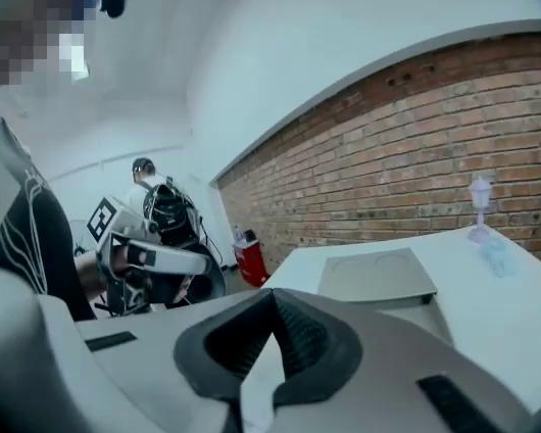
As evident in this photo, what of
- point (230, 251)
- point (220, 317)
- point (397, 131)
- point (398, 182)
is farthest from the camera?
point (230, 251)

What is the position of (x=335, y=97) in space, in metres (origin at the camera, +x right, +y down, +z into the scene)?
(0.329, -0.606, 0.625)

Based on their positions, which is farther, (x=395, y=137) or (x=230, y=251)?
(x=230, y=251)

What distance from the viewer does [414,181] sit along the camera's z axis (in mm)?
496

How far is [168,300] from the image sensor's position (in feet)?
0.583

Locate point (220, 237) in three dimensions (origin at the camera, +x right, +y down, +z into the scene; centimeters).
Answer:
(-69.1, 29.5, 210.1)

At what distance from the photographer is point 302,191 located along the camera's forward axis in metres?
1.006

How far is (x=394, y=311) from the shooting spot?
222 mm

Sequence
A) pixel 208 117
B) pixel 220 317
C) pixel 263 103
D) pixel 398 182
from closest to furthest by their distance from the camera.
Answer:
pixel 220 317 < pixel 398 182 < pixel 263 103 < pixel 208 117

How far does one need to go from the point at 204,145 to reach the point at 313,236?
1632 millimetres

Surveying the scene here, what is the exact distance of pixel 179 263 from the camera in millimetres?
170

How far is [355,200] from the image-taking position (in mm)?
748

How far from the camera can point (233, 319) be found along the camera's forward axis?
0.071 metres

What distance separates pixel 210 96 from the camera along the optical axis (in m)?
1.286

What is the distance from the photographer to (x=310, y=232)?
3.482 feet

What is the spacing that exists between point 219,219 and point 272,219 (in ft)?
3.340

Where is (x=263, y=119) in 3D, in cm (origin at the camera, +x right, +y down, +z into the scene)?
(-4.6, -61.4, 88.0)

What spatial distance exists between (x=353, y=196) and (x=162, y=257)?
0.833 m

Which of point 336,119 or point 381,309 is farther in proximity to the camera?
point 336,119

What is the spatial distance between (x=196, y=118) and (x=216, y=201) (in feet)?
3.808

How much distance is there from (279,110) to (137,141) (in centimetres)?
191.7

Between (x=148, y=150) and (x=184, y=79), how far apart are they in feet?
3.817

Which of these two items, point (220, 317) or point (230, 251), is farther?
point (230, 251)
